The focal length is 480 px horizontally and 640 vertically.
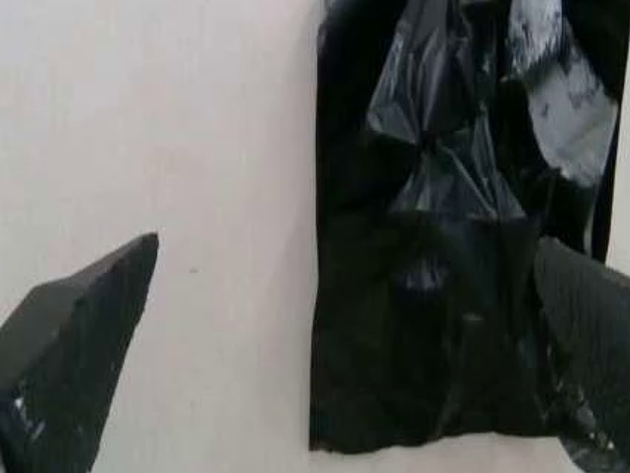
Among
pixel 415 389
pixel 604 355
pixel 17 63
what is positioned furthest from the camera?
pixel 415 389

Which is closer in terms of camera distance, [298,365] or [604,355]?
[604,355]

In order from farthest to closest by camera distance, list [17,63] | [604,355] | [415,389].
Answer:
1. [415,389]
2. [17,63]
3. [604,355]

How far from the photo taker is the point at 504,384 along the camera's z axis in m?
0.535

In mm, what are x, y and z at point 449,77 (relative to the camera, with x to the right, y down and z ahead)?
(124, -108, 444)

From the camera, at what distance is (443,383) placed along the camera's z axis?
20.83 inches

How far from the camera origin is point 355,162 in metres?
0.472

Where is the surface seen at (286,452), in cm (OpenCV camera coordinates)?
(-3.1, 18.7, 55.0)

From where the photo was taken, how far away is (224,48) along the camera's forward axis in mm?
463

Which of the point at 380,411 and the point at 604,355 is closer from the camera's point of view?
the point at 604,355

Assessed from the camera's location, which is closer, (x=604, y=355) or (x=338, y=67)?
(x=604, y=355)

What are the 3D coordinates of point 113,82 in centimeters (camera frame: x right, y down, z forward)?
(-18.9, -10.9, 45.2)

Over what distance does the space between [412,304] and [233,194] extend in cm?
20.7

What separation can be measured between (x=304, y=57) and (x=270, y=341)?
0.227 m

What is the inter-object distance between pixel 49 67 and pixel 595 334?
47.4 centimetres

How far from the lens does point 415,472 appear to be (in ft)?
1.917

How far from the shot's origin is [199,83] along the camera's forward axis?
46.5 centimetres

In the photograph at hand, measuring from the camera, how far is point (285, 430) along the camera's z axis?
545 millimetres

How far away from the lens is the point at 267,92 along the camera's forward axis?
477 mm

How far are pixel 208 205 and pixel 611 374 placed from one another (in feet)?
1.404

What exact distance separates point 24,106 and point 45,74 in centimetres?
3.0

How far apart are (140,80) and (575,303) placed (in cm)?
43.2

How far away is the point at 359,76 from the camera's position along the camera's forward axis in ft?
1.498
